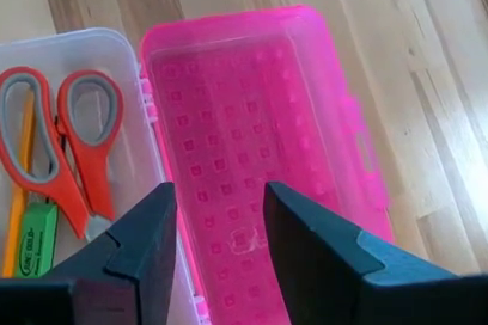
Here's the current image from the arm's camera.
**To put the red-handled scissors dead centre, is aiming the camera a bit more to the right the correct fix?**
no

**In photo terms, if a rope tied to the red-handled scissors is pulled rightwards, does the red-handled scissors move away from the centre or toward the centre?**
toward the centre

